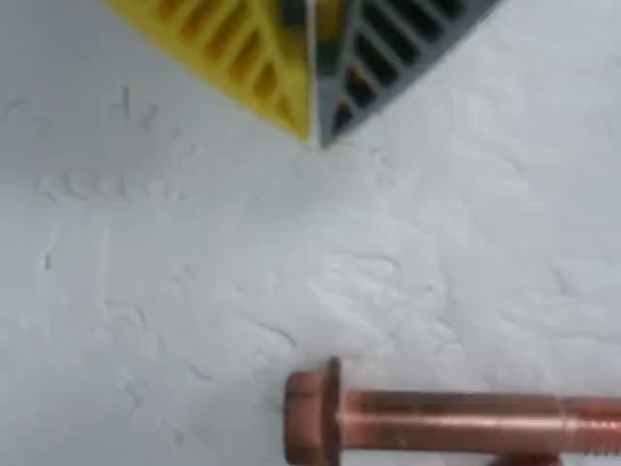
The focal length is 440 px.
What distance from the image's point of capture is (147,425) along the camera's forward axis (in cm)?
14.3

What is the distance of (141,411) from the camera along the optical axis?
0.14m

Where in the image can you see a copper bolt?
[437, 422]

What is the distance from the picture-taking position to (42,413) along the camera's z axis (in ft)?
0.47

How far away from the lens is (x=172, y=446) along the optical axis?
0.14 m

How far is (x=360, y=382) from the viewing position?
0.483ft

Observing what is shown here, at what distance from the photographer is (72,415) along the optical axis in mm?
144

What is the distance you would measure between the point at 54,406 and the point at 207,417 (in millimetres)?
50

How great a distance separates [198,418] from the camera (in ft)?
0.47

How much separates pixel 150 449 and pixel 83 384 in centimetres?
3.1

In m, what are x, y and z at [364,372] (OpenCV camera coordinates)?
(0.021, 0.048, 0.147)

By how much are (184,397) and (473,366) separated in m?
0.10

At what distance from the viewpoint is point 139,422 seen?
144 millimetres

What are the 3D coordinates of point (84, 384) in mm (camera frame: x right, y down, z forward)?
(-71, 52, 147)
